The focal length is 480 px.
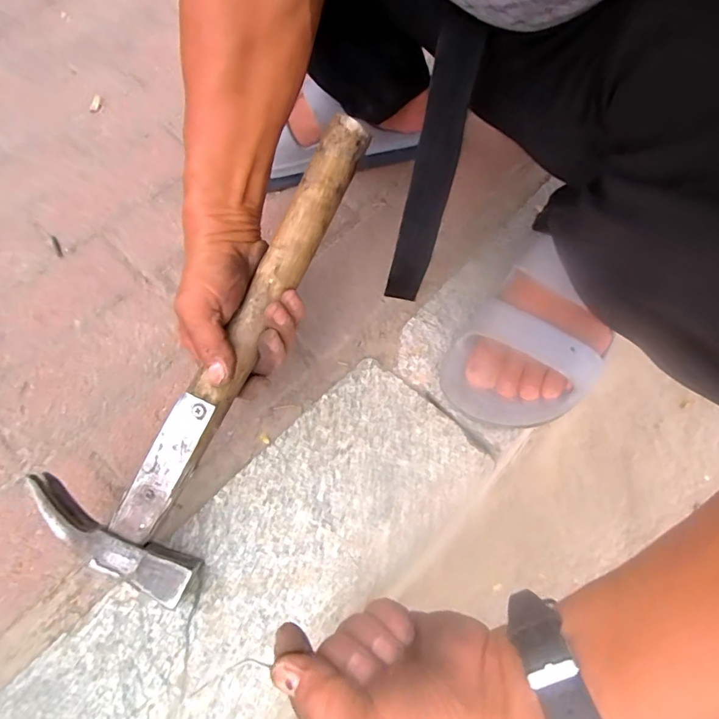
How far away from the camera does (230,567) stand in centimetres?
36.9

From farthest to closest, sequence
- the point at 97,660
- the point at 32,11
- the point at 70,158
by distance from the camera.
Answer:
1. the point at 32,11
2. the point at 70,158
3. the point at 97,660

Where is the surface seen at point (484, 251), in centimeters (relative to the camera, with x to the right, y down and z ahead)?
(13.2, -11.4, 50.3)

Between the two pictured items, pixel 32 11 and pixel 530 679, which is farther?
pixel 32 11

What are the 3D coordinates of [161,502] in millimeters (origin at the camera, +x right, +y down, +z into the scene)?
(-144, 104, 346)

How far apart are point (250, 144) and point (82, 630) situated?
0.382 metres

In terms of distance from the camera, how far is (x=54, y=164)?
23.34 inches

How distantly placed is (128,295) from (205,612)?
31.8cm

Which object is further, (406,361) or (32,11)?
(32,11)

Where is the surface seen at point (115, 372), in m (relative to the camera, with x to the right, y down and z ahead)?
(-0.234, 0.013, 0.456)

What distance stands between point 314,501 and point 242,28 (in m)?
0.346

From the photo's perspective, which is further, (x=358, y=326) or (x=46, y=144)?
(x=46, y=144)

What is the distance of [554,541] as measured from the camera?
0.610 meters

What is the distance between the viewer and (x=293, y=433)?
421 mm

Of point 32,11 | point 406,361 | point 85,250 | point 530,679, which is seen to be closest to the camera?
point 530,679

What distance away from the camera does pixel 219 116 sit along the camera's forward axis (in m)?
0.337

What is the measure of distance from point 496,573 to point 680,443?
32.9 cm

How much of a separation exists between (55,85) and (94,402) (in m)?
0.511

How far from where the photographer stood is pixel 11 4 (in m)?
0.778

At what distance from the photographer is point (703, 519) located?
0.774ft

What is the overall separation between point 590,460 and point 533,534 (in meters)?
0.138

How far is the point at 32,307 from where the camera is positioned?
0.491 metres

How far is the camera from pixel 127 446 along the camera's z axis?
0.418 meters
